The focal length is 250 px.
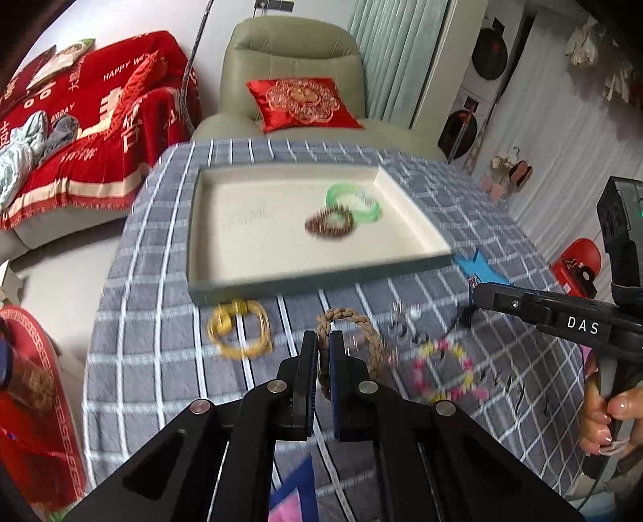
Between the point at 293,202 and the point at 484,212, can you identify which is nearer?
the point at 293,202

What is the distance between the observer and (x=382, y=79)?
40.78 inches

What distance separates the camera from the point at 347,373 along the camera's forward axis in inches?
3.44

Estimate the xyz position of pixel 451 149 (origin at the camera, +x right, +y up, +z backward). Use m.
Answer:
(0.923, 0.912, -1.468)

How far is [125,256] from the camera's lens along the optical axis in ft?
0.69

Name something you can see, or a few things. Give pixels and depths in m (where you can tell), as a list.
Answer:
- brown coil tie (329,223)
- counter (152,305): 0.189 m
- green bangle (357,195)
- braid (354,318): 0.150 m

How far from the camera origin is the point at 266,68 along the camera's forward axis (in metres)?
0.85

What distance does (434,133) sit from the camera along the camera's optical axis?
122.1 cm

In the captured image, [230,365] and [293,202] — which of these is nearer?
[230,365]

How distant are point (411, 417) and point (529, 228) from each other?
2.49 meters

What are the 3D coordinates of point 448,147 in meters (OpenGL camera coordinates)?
(0.925, 0.955, -1.512)

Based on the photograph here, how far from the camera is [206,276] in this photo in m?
0.22

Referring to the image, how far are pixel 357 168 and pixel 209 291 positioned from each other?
0.30 m

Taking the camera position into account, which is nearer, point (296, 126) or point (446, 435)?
point (446, 435)

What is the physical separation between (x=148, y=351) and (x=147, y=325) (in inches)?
0.96

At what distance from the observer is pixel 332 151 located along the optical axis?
0.47 m

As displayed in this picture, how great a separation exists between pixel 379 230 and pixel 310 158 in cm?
22.2

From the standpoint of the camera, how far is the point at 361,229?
1.006 ft
